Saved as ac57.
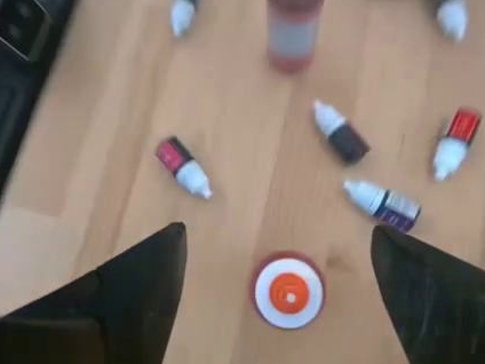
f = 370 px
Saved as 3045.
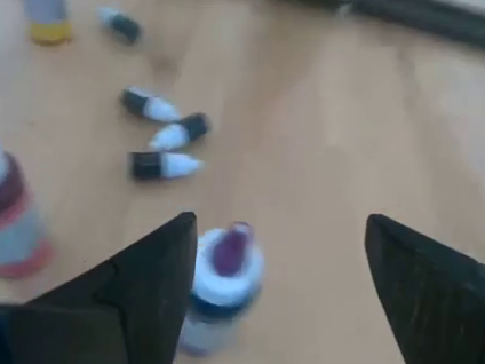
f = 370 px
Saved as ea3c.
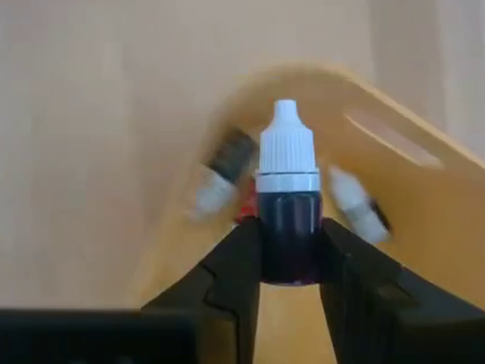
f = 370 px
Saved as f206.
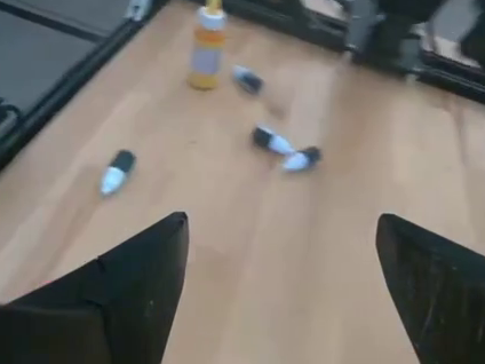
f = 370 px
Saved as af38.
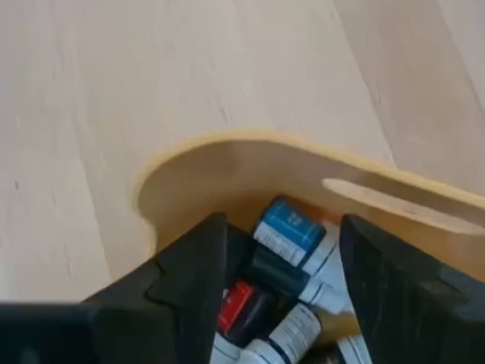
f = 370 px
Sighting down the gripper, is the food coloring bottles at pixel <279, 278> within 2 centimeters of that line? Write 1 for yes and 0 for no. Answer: 0
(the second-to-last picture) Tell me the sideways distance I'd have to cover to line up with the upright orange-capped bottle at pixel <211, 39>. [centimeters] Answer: left 5.5
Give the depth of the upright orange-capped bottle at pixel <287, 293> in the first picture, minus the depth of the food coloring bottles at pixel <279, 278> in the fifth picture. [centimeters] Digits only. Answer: 9.0
